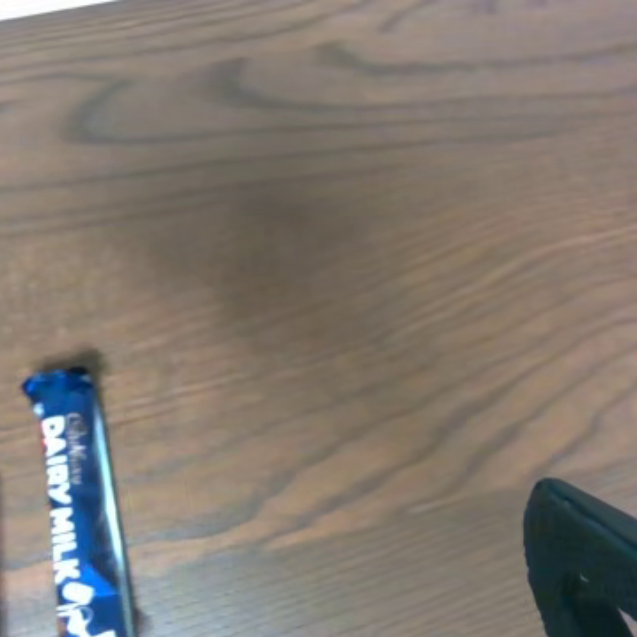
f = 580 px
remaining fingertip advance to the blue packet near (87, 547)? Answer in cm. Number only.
12.1
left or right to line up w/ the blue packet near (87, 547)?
left
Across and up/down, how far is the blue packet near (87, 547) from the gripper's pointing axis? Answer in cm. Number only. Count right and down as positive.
(-6.7, 13.2)
